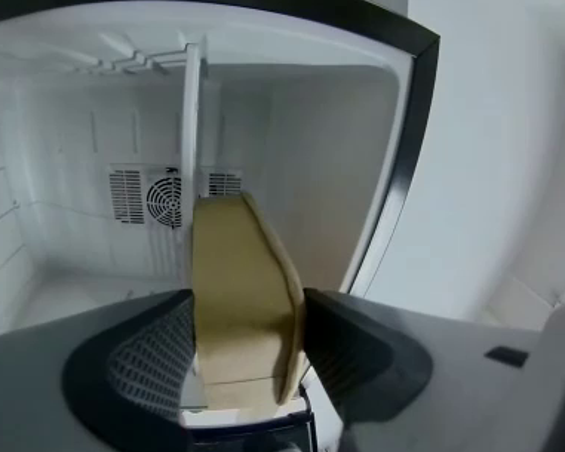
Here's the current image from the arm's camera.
Camera-to-tan container at column 238, row 283 range?
98 mm from the camera.
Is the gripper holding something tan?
Yes, it is.
Is the distance from the camera to the surface at column 343, row 39 greater than the distance to the surface at column 252, row 89?
no
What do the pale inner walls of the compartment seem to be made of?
They seem to be made of smooth white plastic.
what depth is the surface at column 86, row 209 at
Roughly 264 mm from the viewpoint.
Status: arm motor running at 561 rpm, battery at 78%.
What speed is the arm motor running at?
561 rpm
Please estimate how far the tan container at column 238, row 283 lies from the surface at column 252, row 89.
Around 260 mm, point to point.
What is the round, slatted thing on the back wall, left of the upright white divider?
A fan vent
